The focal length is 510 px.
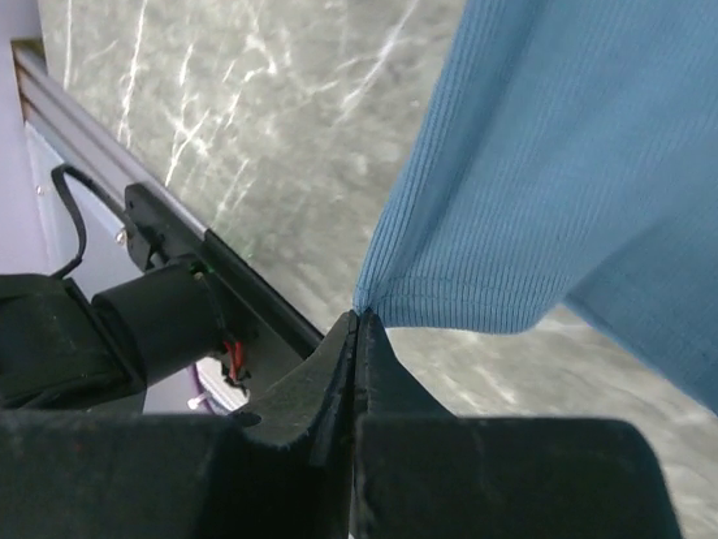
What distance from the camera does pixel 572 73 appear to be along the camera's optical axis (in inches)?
5.30

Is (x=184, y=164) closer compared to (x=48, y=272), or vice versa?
(x=184, y=164)

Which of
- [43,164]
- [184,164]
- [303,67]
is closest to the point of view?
[303,67]

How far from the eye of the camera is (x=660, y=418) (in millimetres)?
164

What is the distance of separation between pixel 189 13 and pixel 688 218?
246 millimetres

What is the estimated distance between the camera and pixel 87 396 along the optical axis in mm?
251

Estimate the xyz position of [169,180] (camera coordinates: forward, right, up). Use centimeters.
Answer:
(33.6, -12.3, 5.8)

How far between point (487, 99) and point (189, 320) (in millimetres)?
225

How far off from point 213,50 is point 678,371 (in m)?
0.244

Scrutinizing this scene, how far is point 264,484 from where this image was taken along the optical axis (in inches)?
1.82

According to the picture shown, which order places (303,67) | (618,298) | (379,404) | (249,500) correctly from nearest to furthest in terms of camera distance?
(249,500)
(379,404)
(618,298)
(303,67)

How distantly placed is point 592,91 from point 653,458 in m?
0.127

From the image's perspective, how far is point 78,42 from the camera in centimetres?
35.7

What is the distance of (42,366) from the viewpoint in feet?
0.771

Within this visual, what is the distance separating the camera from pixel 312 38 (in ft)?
0.684

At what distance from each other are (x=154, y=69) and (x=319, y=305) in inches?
6.74

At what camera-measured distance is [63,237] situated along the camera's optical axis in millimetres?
531

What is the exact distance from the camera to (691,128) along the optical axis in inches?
4.82

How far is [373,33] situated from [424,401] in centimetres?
15.0

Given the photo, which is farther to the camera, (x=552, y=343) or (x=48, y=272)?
(x=48, y=272)

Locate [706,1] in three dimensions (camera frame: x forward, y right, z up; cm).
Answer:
(11.5, 8.2, 6.3)

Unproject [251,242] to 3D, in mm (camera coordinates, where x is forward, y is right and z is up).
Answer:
(295, -61, 15)

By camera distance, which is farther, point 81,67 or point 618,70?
point 81,67
